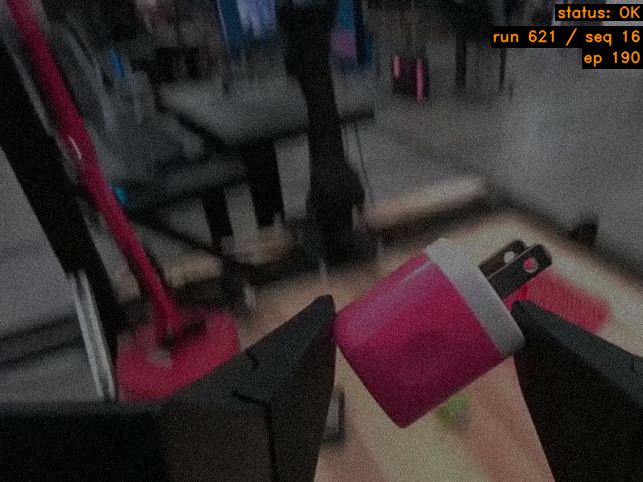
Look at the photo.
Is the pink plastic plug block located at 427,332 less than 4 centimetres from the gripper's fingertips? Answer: Yes.
